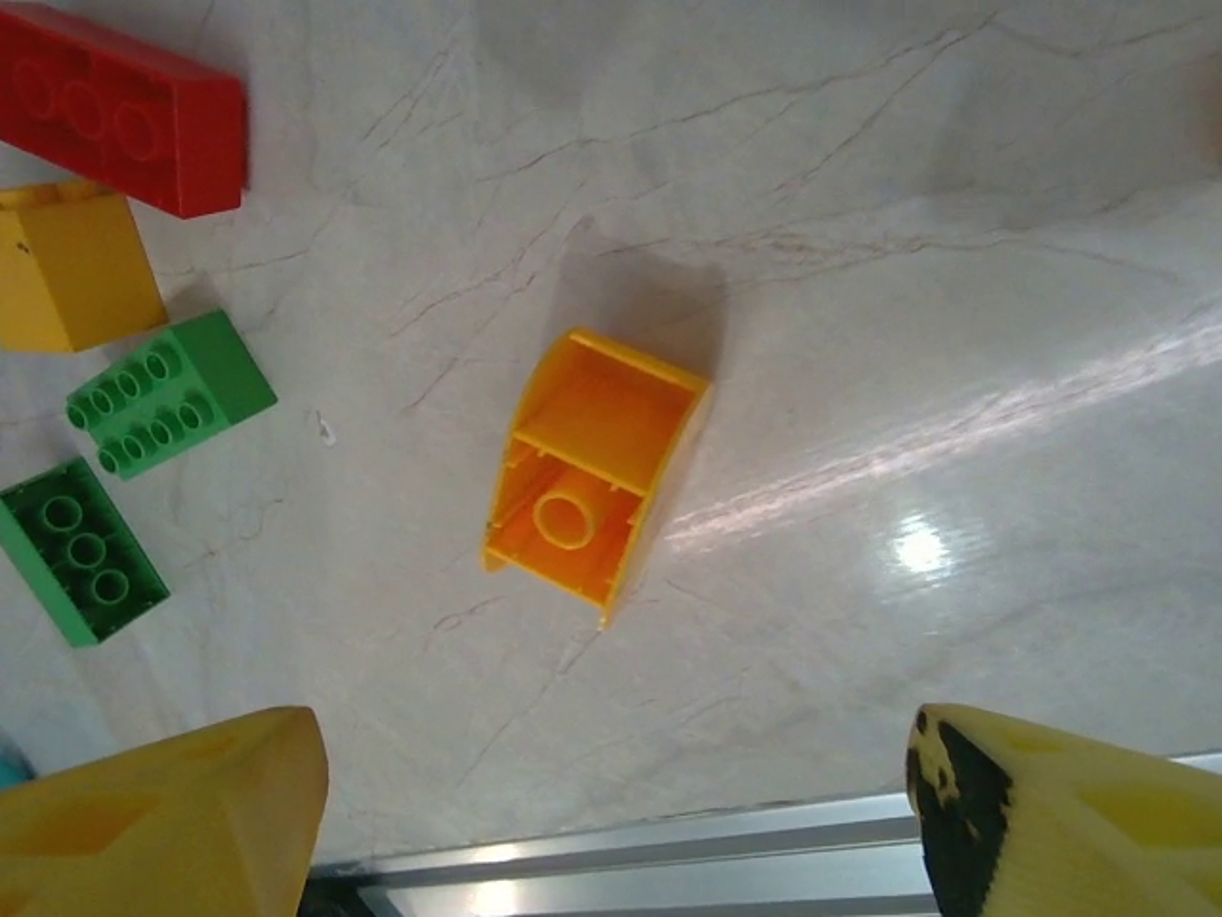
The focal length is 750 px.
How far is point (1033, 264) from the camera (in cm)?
13.8
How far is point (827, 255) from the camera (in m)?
0.151
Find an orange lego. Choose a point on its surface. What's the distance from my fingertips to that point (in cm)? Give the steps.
Where the fingertips would meet: pixel (614, 744), depth ~ 9.3 cm
Orange lego: pixel (594, 469), depth ~ 14.4 cm
Forward = object depth - fingertip depth = 14.4 - 9.3 = 5.1 cm
Right of the fingertips ~ -0.3 cm
Down from the fingertips ~ -3.4 cm
Total distance = sqrt(forward**2 + right**2 + down**2) = sqrt(5.1**2 + (-0.3)**2 + (-3.4)**2) = 6.1 cm
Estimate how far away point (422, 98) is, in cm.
16.8
